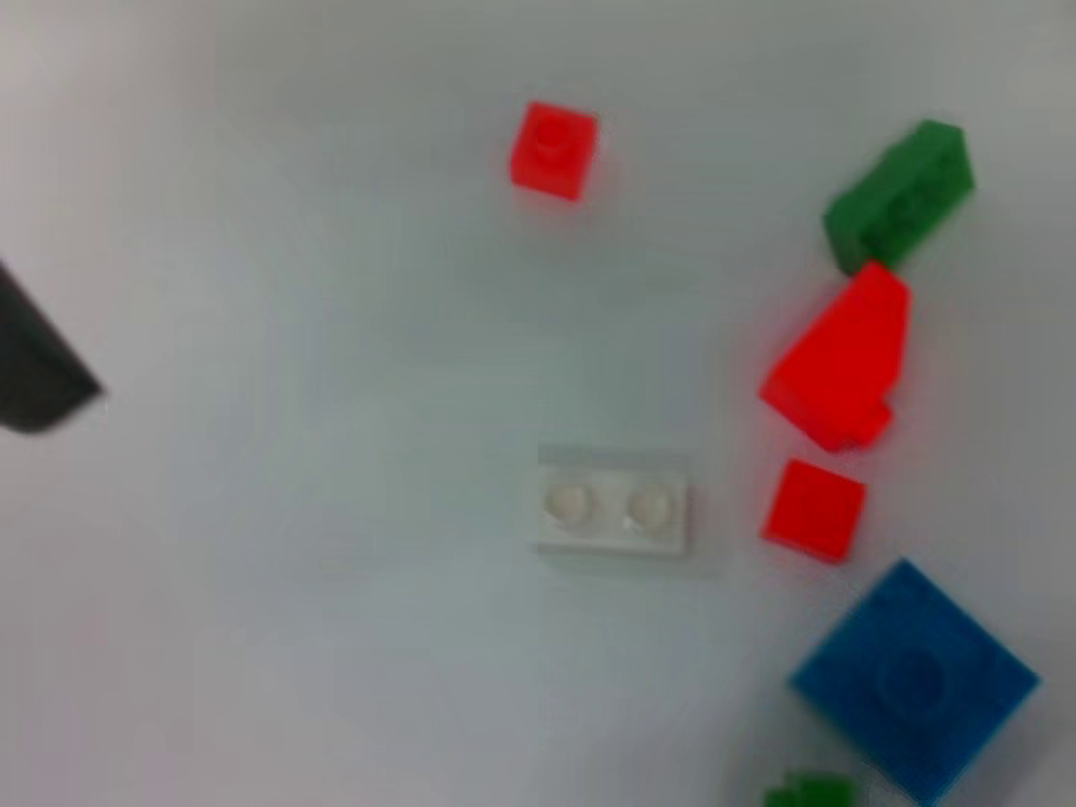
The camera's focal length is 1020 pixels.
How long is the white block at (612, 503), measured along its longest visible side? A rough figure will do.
3 cm

